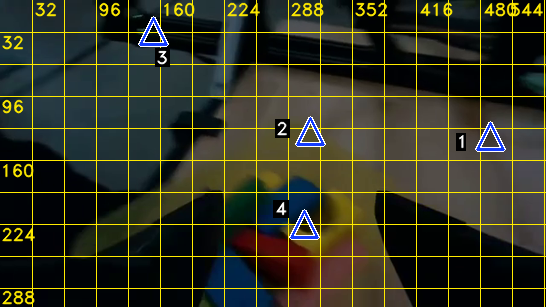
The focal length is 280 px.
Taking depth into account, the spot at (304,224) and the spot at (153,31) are 43.9 cm apart.
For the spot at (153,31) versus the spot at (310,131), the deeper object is the spot at (153,31).
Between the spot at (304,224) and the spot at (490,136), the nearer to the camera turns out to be the spot at (304,224).
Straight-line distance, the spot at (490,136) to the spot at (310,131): 21.8 cm.
